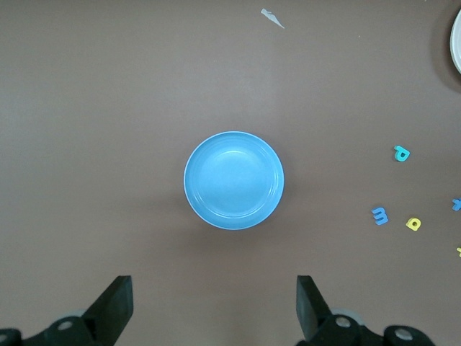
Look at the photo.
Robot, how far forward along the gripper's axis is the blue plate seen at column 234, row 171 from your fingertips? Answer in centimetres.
40.8 cm

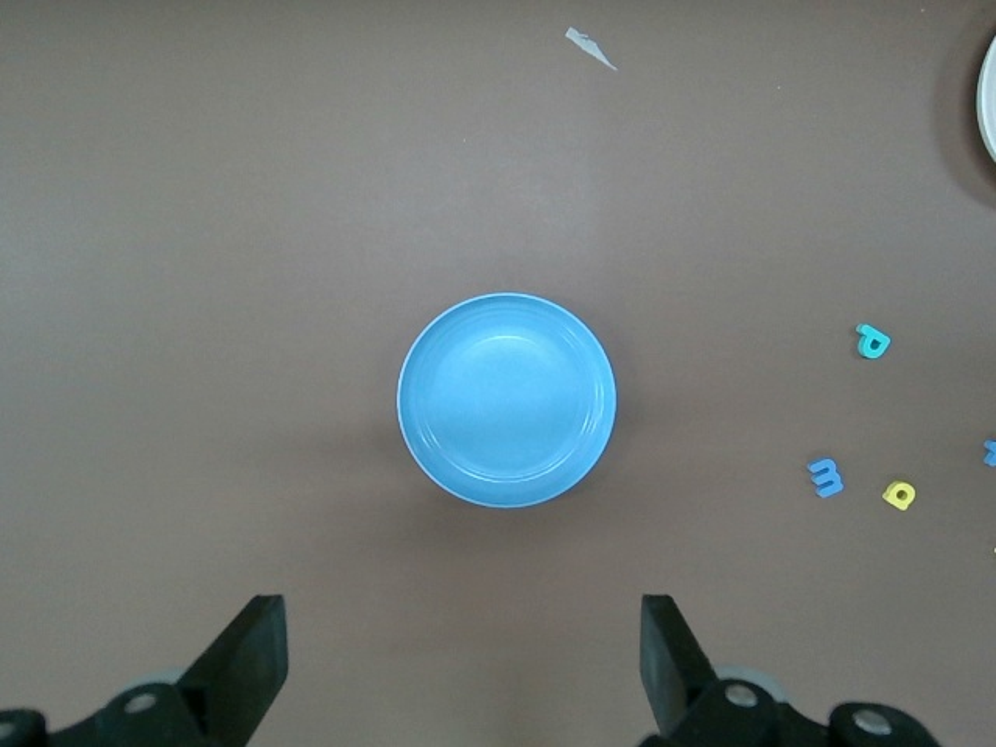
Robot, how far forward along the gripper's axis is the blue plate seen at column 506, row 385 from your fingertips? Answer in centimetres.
40.2 cm

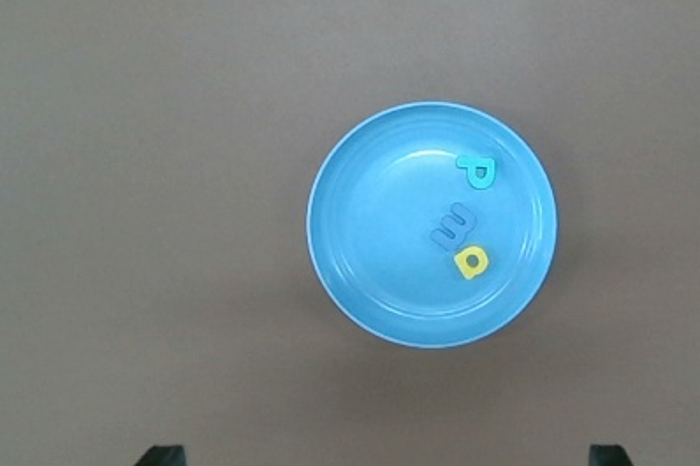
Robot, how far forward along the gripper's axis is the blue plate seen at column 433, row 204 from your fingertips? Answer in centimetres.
39.6 cm

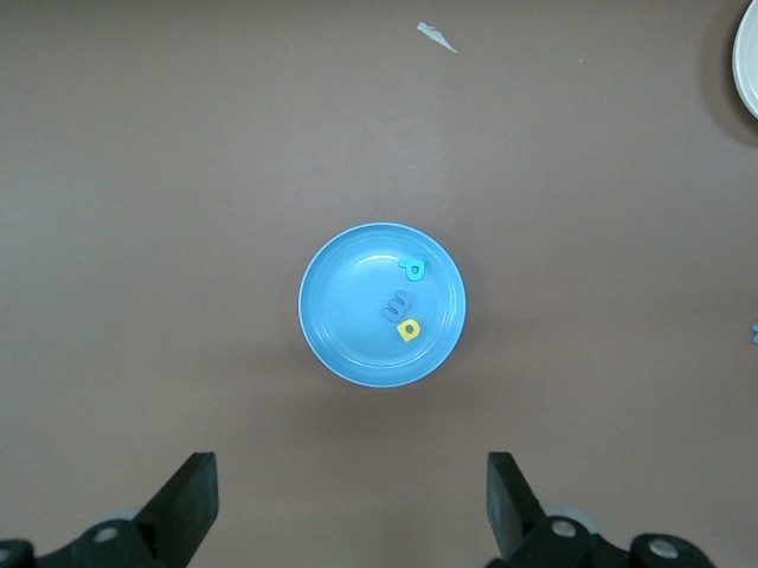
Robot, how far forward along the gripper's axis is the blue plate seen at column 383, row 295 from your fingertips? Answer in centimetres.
40.0 cm

